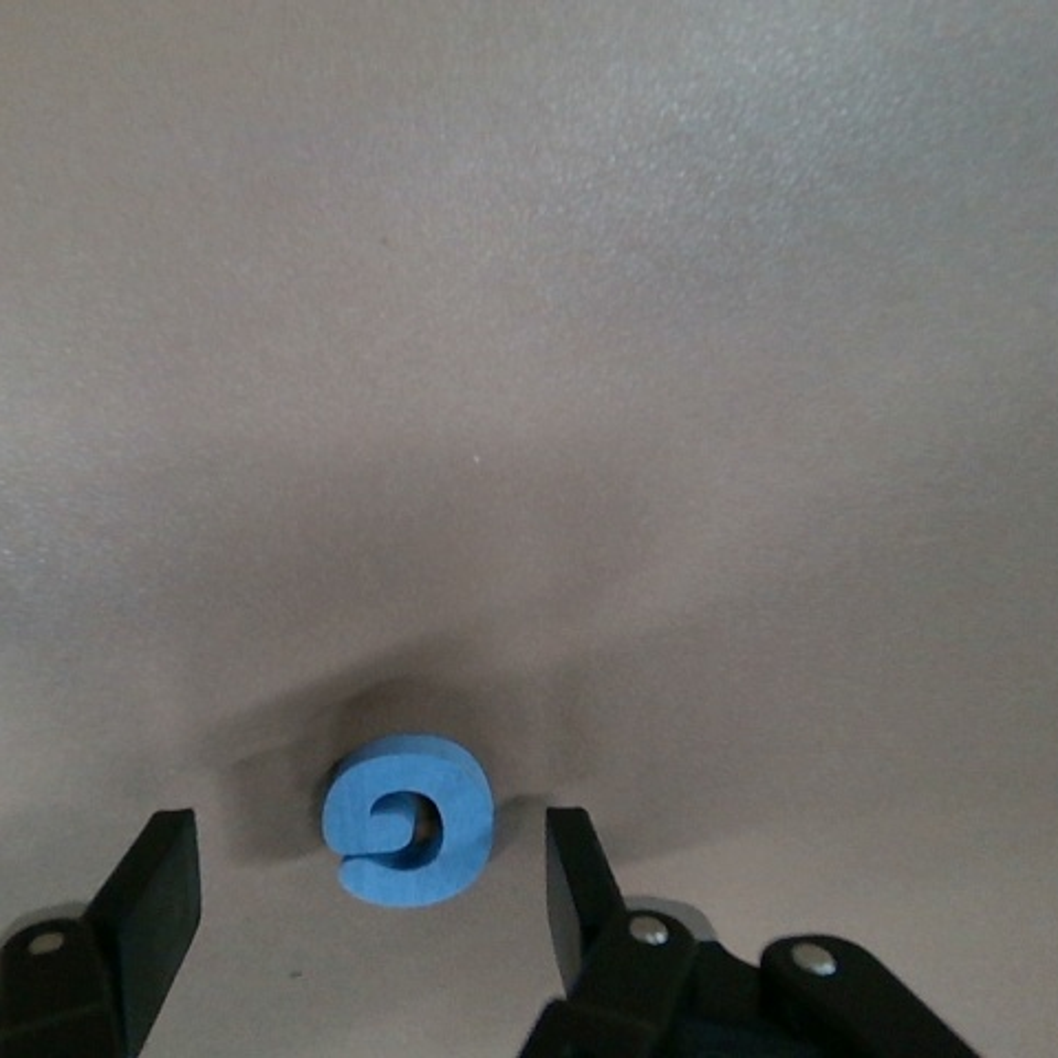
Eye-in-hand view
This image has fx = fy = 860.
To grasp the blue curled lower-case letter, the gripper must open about 1.2 inches.
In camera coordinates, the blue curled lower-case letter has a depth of 6.2 inches.
